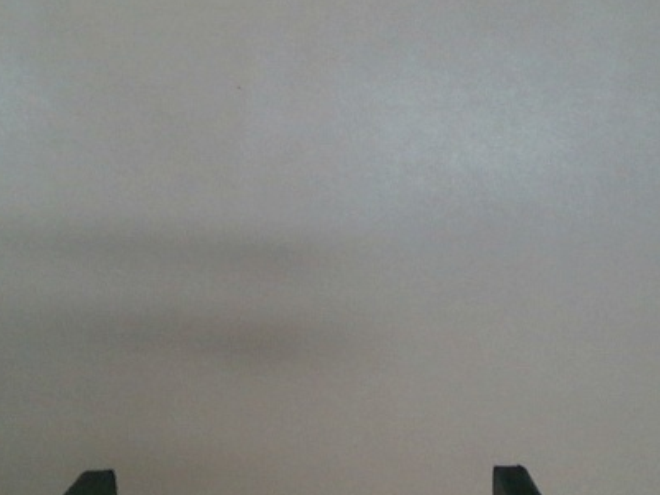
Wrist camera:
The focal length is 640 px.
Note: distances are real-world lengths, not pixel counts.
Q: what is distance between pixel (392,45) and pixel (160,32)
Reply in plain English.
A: About 0.214 metres, straight-line.
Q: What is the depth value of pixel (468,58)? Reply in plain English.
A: I'd estimate 0.578 metres.
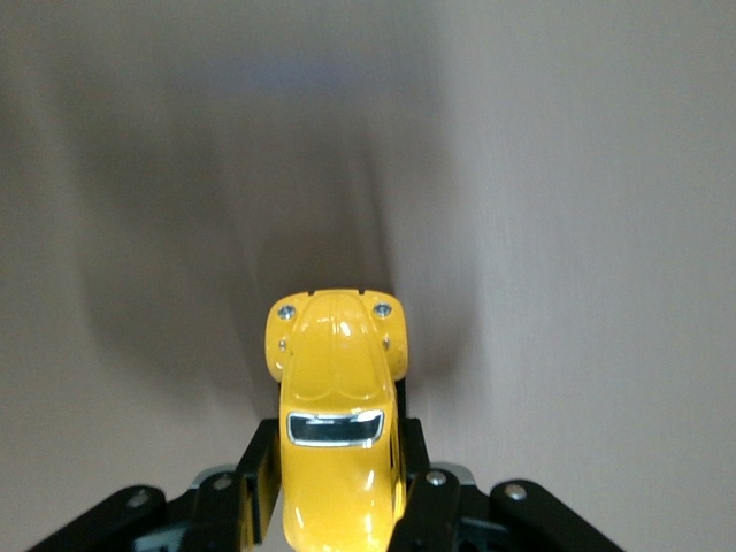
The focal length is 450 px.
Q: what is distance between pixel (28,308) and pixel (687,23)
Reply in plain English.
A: About 0.241 metres, straight-line.
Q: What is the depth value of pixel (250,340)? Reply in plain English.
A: I'd estimate 0.160 metres.
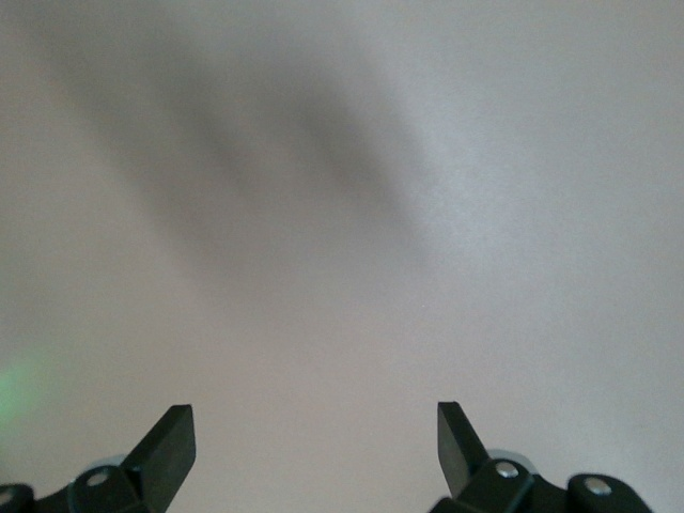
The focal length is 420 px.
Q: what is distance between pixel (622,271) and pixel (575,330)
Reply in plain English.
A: About 0.073 metres, straight-line.
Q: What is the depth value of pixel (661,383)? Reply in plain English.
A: I'd estimate 0.423 metres.
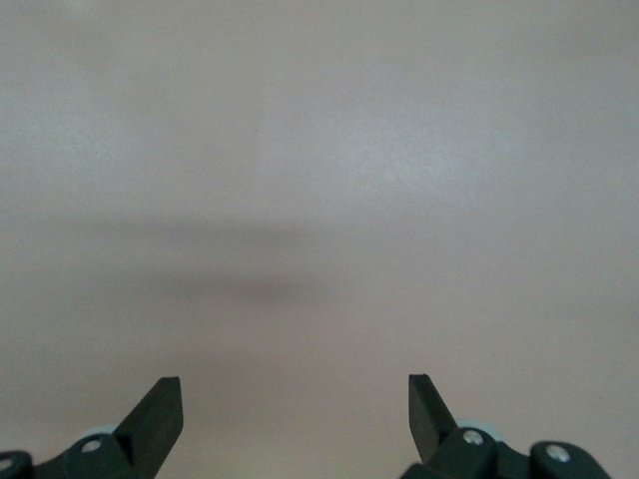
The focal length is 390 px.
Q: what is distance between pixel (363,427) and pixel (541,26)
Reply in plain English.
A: About 0.672 metres, straight-line.
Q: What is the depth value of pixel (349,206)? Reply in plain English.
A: I'd estimate 0.590 metres.
